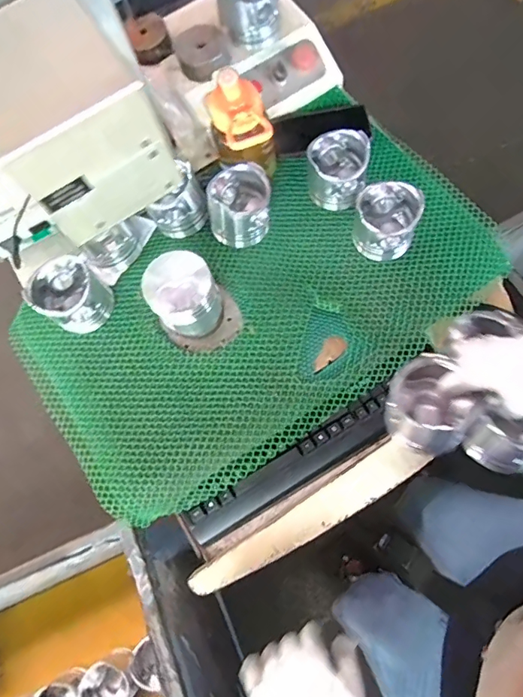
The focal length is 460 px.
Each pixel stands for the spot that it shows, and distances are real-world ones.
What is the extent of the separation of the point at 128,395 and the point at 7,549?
1106 mm

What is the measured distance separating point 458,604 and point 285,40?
2.870ft

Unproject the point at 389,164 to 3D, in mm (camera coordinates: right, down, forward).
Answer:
(211, -302, 748)

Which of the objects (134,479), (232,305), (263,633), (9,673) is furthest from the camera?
(263,633)

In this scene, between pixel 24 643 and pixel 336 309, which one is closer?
pixel 336 309

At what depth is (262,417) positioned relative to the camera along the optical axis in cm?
63.7

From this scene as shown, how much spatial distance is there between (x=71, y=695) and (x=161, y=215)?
34.33 inches

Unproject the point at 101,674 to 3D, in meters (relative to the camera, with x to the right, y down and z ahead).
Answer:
(-0.286, 0.587, 0.837)

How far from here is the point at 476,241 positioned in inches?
27.00

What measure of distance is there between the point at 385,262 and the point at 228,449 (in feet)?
1.191

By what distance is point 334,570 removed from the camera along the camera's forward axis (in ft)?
3.979

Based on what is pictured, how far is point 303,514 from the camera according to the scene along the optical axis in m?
0.668

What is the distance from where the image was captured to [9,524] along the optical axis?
147.8 cm

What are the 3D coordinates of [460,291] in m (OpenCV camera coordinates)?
(0.296, -0.085, 0.671)

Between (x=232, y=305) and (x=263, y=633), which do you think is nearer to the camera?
(x=232, y=305)

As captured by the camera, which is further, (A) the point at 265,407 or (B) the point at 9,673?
(B) the point at 9,673

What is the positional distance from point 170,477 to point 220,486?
6.9 centimetres

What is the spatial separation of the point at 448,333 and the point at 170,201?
1.428 ft

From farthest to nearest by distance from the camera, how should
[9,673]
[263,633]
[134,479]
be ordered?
[263,633]
[9,673]
[134,479]

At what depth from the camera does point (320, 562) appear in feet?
4.013

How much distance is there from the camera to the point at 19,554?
1.445 metres

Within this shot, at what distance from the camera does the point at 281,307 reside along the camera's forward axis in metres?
0.673

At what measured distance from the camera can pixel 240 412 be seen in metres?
0.639
